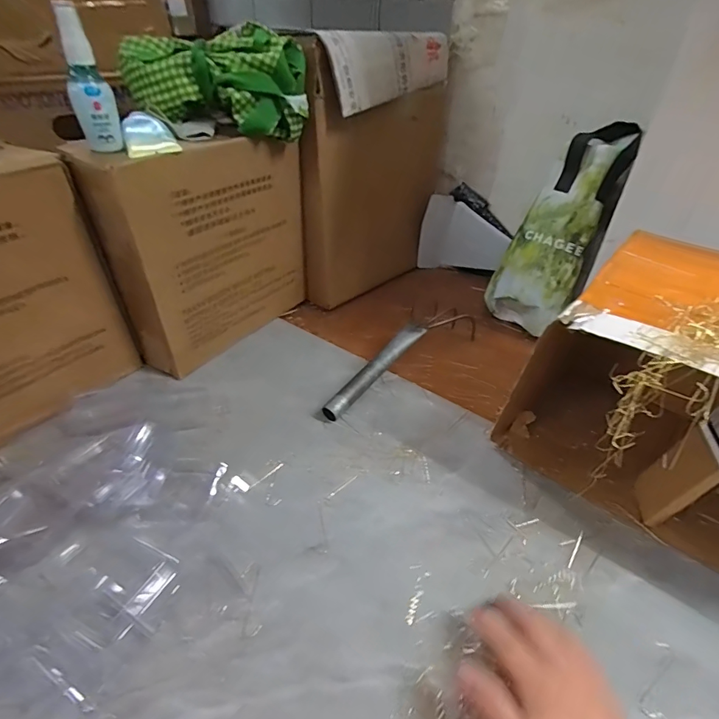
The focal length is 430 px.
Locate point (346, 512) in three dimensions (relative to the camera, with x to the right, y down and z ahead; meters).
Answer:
(-0.013, 0.162, 0.444)

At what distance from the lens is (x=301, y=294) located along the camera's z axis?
2.531 feet

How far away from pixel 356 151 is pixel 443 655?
2.073 ft

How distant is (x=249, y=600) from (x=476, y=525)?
232 millimetres

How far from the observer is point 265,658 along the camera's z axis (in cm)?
33.2

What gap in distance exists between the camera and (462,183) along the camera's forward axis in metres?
0.856

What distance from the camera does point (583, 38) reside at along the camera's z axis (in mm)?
657

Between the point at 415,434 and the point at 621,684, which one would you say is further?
the point at 415,434

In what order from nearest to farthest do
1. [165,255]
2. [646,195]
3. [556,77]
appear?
[165,255], [646,195], [556,77]

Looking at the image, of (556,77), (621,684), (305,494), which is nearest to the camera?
(621,684)

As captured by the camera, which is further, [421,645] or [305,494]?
[305,494]

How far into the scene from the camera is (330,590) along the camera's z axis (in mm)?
377

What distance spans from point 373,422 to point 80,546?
12.96 inches

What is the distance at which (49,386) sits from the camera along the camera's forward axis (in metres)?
0.519

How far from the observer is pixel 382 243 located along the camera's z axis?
77.8 cm

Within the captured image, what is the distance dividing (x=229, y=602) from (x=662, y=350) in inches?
16.48

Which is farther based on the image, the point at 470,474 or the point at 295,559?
the point at 470,474

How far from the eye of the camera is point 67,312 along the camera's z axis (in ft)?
1.672

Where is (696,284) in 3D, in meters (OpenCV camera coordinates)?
(0.345, -0.075, 0.434)

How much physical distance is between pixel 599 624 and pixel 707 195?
1.685 ft

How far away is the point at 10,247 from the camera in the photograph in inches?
17.66

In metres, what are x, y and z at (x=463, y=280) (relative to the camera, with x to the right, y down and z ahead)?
(0.217, -0.161, 0.895)

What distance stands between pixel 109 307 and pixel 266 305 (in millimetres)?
224
